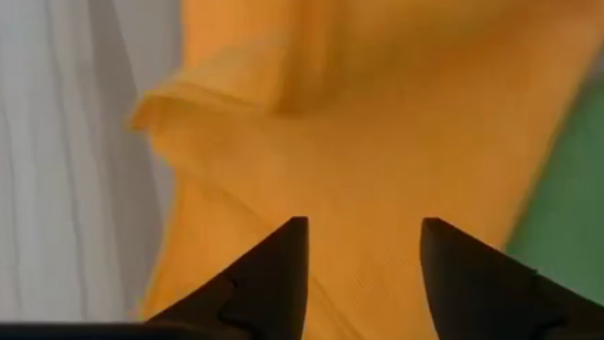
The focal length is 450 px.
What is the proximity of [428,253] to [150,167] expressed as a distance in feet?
0.535

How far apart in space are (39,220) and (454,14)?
22.5 cm

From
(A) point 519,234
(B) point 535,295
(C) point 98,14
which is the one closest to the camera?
(B) point 535,295

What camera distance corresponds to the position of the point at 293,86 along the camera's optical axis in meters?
0.181

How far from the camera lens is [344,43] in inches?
7.05

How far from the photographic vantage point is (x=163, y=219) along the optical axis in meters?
0.217

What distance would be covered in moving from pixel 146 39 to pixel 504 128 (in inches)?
7.08

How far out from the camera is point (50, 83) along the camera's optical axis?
25.0 cm

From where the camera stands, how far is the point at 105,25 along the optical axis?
0.243m

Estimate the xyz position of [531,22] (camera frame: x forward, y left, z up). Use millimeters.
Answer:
(154, -83, 53)

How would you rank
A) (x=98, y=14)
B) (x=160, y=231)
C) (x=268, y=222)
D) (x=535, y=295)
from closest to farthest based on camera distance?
(x=535, y=295) < (x=268, y=222) < (x=160, y=231) < (x=98, y=14)

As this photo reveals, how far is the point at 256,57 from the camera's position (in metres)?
0.183

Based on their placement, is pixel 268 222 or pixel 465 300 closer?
pixel 465 300

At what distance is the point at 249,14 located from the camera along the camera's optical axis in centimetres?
18.9

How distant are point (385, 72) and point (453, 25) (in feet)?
0.102

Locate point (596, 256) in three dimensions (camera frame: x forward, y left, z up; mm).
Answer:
(140, -97, -29)

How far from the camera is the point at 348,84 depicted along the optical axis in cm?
17.9

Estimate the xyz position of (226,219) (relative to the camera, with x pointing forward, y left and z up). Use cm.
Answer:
(18.5, 3.1, -2.0)

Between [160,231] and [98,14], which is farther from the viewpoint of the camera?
[98,14]

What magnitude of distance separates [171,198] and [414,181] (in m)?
0.119

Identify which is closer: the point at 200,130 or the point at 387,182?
the point at 387,182

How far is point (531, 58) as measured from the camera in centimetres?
14.8

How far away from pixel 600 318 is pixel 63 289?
238 millimetres
